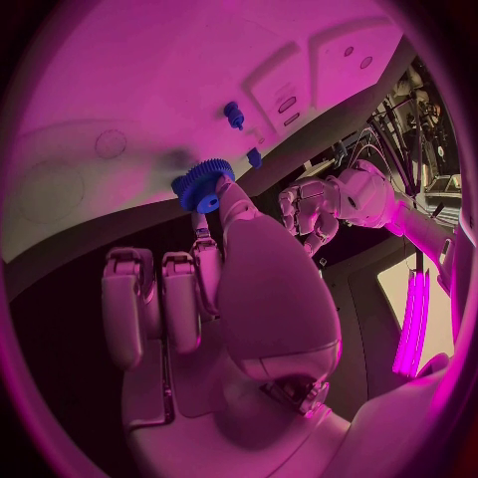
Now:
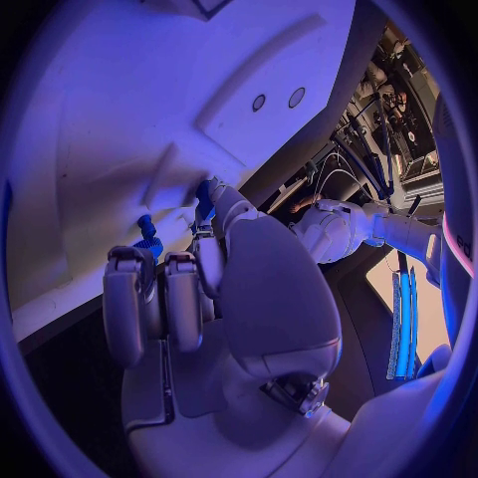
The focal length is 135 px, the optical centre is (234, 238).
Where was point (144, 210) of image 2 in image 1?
[238, 96]
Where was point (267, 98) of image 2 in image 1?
[352, 52]
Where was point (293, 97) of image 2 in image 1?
[364, 61]
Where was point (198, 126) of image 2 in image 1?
[310, 45]
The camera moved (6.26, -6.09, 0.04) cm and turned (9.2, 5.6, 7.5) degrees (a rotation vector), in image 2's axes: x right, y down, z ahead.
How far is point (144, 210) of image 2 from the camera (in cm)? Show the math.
Same point in image 1: (238, 96)
Lens distortion: too large to triangulate
Estimated depth: about 10.4 cm
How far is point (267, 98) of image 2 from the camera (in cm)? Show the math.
Same point in image 1: (352, 52)
Lens distortion: too large to triangulate
Estimated depth: about 7.8 cm
